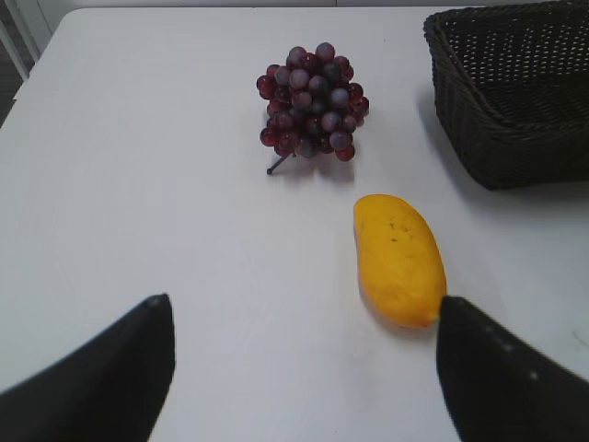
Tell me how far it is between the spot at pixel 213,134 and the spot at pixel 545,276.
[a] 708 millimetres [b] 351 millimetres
[b] 351 millimetres
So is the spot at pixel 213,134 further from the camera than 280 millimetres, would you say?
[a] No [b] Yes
[b] Yes
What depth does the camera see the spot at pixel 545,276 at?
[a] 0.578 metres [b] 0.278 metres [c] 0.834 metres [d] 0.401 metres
[d] 0.401 metres
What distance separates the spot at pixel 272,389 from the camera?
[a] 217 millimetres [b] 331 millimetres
[b] 331 millimetres
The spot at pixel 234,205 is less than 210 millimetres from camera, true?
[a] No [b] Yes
[a] No
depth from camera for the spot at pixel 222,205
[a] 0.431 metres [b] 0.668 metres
[a] 0.431 metres
